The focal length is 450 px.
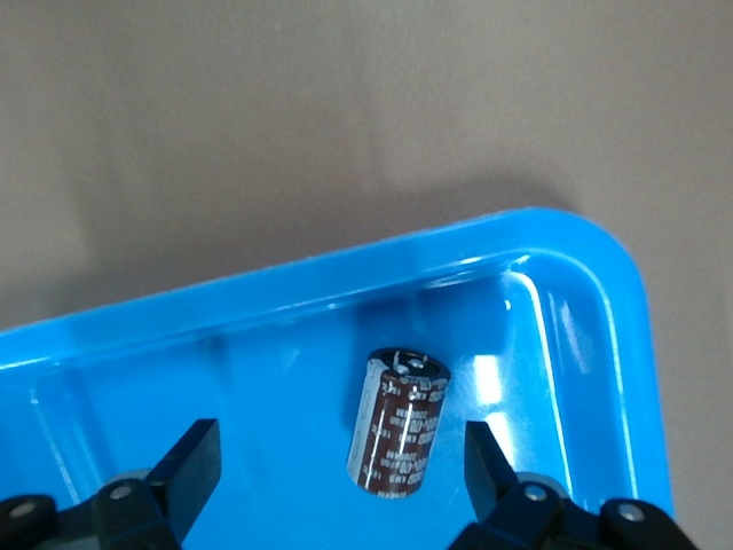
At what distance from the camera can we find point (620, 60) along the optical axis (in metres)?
0.152

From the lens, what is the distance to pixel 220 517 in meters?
0.197

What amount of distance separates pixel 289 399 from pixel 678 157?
17.2cm

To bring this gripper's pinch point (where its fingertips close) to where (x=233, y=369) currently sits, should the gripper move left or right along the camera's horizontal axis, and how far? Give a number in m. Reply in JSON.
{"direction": "left", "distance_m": 0.046}

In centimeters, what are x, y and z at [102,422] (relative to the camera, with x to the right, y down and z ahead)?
(-11.6, 6.2, 19.0)

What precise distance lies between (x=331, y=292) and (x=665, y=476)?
0.410ft

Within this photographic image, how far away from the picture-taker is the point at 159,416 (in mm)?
188

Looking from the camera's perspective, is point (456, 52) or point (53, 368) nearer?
point (456, 52)

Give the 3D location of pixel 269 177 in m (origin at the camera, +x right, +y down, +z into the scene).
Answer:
(-0.038, -0.039, 0.169)

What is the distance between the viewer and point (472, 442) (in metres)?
0.140

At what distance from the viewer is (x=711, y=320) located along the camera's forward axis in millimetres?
168

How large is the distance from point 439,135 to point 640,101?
2.78 inches

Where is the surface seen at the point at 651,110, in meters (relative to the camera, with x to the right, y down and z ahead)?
(0.099, -0.059, 0.154)

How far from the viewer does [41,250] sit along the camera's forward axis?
0.181m

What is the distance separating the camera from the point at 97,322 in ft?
0.483

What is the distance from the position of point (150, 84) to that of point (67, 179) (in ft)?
0.169

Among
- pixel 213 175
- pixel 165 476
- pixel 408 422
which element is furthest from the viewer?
pixel 213 175

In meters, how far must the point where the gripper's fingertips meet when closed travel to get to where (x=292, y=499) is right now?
0.049

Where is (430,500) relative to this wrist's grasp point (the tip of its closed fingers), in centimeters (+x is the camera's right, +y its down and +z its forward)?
(3.6, 3.1, 2.3)

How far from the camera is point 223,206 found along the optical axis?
0.172 meters

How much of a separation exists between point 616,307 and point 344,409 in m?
0.107

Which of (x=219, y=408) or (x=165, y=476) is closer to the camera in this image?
(x=165, y=476)

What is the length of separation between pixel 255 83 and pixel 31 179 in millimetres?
99

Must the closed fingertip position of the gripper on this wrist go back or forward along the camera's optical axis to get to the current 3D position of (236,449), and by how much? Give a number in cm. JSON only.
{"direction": "forward", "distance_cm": 2.4}

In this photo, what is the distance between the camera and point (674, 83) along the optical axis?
0.152 meters

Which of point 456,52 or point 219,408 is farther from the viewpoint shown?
point 219,408

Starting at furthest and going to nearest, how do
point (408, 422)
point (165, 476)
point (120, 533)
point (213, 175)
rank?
point (213, 175), point (408, 422), point (165, 476), point (120, 533)
